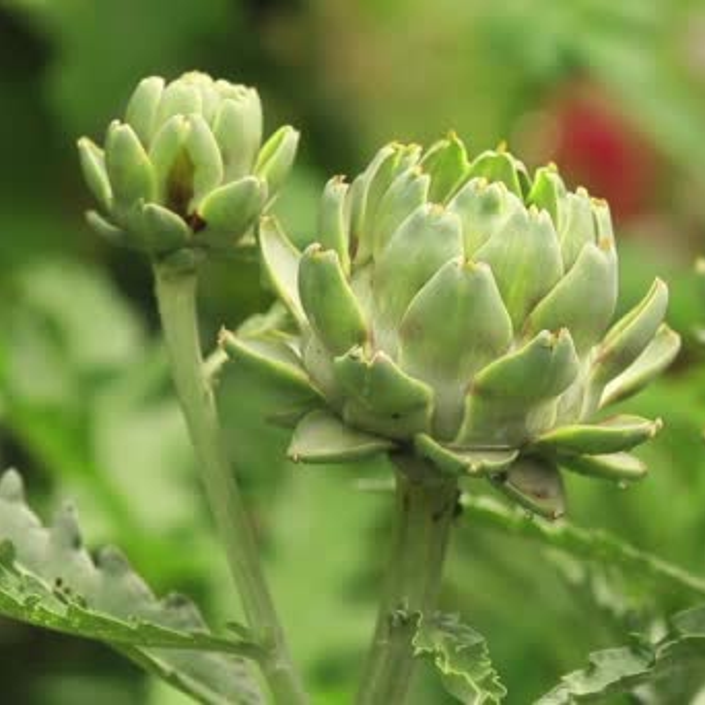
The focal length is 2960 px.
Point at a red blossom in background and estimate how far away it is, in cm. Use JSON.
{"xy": [596, 149], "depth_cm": 157.9}
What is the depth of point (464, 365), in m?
0.628
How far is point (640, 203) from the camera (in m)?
1.637
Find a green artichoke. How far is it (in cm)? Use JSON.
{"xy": [462, 326], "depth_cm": 62.3}
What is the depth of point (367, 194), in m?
0.644
